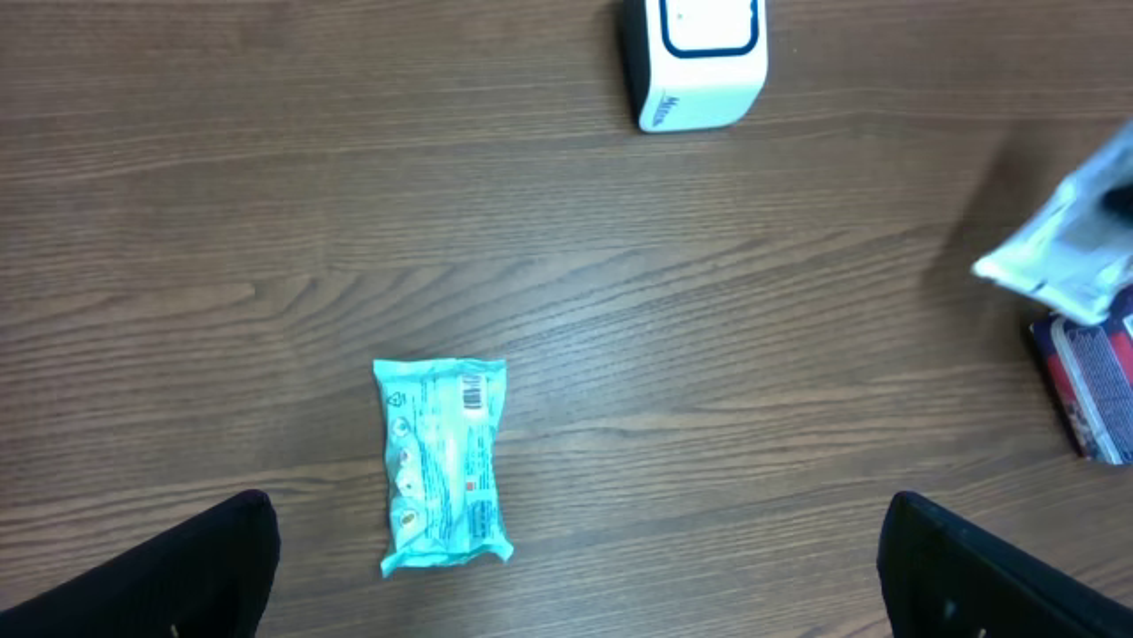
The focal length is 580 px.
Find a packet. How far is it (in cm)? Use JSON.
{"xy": [443, 396], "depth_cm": 36.7}
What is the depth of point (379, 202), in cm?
40.1
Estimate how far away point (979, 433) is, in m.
0.45
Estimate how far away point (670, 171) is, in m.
0.45
